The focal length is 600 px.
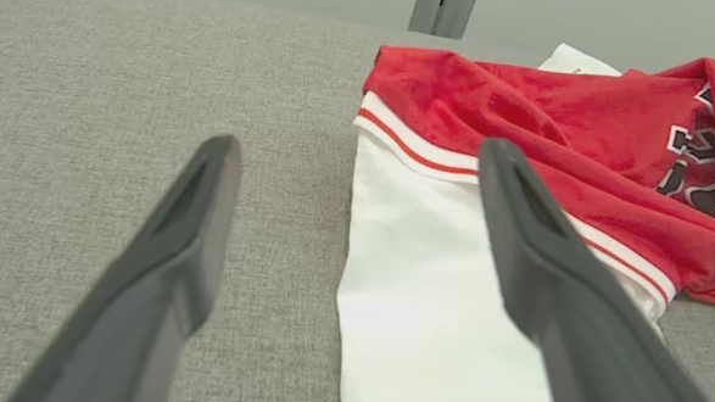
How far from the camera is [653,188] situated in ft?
0.949

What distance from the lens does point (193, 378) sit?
0.198 m

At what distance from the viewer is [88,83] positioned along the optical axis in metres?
0.295

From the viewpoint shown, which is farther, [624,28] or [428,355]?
[624,28]

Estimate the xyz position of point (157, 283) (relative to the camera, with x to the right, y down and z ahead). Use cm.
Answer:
(-2.5, 1.0, 7.5)

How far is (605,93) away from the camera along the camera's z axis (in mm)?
313

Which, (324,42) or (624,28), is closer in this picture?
(324,42)

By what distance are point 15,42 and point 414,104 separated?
22.7 centimetres

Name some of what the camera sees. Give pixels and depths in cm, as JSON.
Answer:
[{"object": "garment", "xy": [659, 194], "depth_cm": 27.2}]

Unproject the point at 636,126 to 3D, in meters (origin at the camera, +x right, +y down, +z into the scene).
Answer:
(0.141, -0.038, 0.299)

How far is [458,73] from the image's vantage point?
0.265 metres

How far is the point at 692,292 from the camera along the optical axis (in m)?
0.269

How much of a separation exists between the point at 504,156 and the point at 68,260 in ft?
0.587

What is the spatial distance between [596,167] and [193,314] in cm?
22.6

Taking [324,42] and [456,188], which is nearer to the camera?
[456,188]

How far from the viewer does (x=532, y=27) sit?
0.769 meters

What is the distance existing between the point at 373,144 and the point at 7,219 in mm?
144

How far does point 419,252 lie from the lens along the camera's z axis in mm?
241
